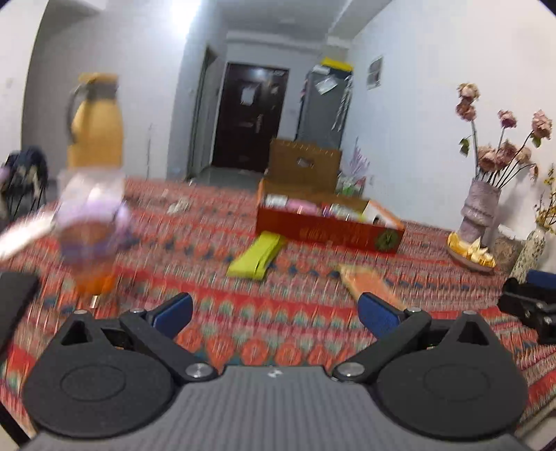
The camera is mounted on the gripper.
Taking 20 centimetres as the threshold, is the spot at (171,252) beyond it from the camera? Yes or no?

yes

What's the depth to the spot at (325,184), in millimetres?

It's about 1390 millimetres away.

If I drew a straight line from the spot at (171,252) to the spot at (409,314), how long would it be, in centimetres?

About 38.6 centimetres apart.

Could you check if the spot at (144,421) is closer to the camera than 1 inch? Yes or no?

no

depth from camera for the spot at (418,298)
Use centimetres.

39.7 centimetres.

